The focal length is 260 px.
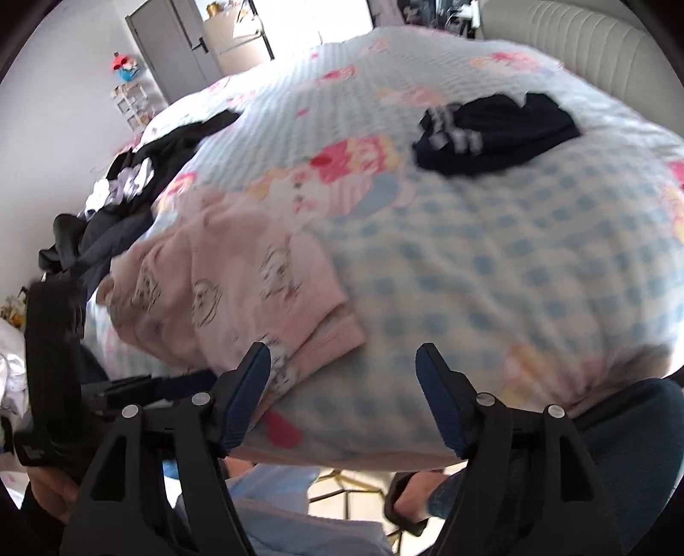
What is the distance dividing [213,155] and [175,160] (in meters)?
0.12

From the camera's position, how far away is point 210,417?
0.218ft

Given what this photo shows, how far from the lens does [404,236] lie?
19.9 cm

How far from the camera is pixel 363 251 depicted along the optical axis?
0.21 m

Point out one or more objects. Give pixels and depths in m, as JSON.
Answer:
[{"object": "pink garment", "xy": [240, 291], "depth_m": 0.191}, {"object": "crumpled navy garment", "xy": [491, 137], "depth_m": 0.213}]

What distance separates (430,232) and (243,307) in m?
0.15

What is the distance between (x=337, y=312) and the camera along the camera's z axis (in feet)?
0.58

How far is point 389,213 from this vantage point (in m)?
0.22

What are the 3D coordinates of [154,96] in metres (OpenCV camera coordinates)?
(-2.056, -2.007, 1.810)

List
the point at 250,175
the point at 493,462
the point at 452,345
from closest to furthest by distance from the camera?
1. the point at 493,462
2. the point at 452,345
3. the point at 250,175

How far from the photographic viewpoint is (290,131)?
0.43m

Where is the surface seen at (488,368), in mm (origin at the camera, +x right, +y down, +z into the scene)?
(94, 57, 141)

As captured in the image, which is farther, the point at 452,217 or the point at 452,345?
the point at 452,217

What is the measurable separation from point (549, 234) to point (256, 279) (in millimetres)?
239

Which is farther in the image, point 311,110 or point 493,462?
point 311,110

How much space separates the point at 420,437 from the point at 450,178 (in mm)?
238

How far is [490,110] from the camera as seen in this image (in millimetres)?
241

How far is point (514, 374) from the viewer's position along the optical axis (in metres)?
0.13
